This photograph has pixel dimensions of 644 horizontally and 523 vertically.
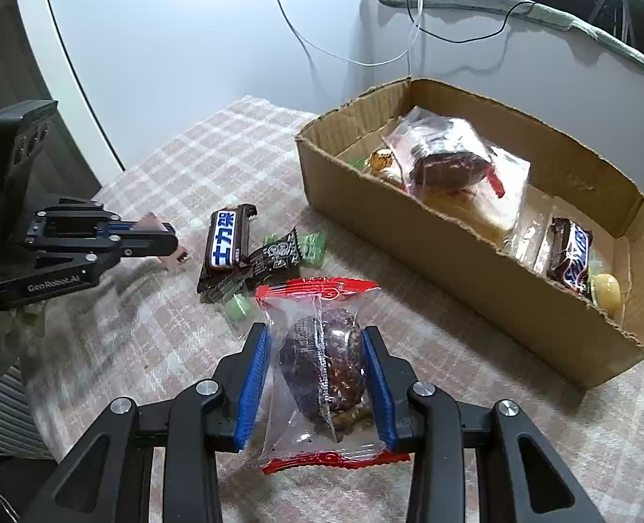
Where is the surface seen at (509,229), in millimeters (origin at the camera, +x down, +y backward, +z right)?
(-20, -154, 117)

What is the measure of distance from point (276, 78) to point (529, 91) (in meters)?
0.506

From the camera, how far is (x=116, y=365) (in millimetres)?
158

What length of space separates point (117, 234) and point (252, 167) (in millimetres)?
157

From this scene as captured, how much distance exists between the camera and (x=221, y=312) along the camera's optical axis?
181mm

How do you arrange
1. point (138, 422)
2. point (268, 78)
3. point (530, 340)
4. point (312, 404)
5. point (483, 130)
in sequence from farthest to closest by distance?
1. point (268, 78)
2. point (483, 130)
3. point (530, 340)
4. point (312, 404)
5. point (138, 422)

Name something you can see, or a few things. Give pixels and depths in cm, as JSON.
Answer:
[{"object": "small pink candy wrapper", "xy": [169, 261], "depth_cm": 19.9}, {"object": "open cardboard box", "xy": [466, 262], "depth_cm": 13.4}, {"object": "dark pastry", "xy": [321, 366], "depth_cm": 9.3}]

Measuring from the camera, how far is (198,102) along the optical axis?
379 millimetres

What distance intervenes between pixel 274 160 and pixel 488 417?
0.276 meters

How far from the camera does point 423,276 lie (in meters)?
0.178

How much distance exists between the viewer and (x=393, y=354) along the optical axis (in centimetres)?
15.3

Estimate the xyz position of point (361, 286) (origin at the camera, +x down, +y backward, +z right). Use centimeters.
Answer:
(1.1, -12.5, 1.7)

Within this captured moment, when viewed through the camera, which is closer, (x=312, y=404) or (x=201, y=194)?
(x=312, y=404)

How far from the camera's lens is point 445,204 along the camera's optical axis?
172mm

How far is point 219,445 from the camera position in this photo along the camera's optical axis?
6.2 centimetres

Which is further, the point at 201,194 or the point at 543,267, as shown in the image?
the point at 201,194

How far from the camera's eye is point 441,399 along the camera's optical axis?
7.2cm

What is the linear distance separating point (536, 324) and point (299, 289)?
123 millimetres
